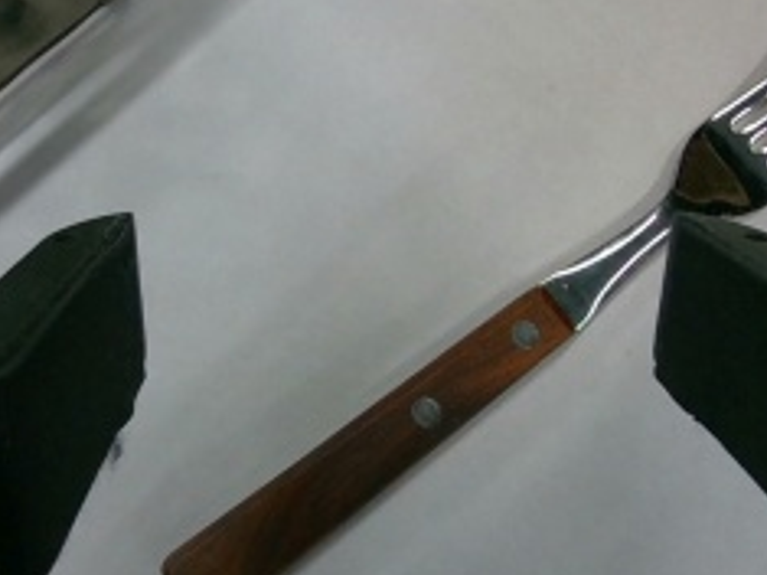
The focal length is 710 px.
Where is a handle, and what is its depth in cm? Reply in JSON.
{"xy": [292, 514], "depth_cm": 14.4}
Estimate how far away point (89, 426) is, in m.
0.08
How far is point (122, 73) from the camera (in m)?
0.18
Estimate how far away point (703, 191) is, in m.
0.17
